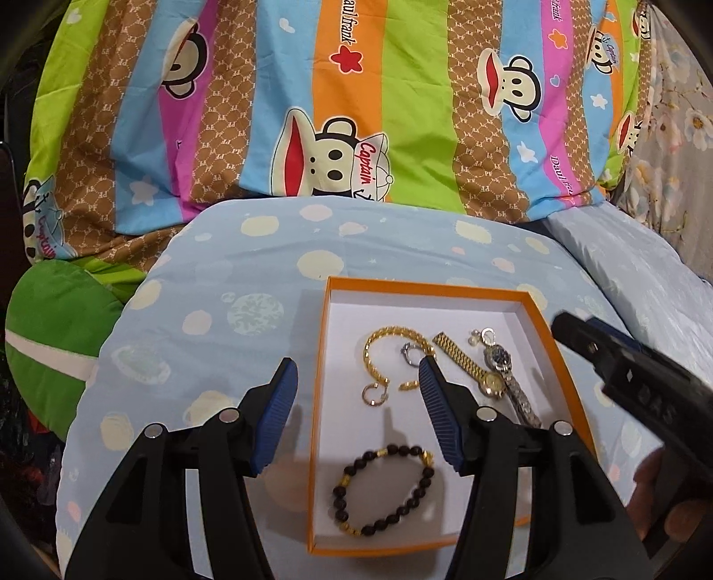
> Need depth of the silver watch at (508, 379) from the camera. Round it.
It's about 20 cm away.
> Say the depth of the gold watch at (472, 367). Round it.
I'd say 21 cm.
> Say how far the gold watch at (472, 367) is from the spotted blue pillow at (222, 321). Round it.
Somewhere around 22 cm.
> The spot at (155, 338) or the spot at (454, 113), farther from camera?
I'd go with the spot at (454, 113).
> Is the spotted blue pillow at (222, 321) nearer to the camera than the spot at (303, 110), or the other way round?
the spotted blue pillow at (222, 321)
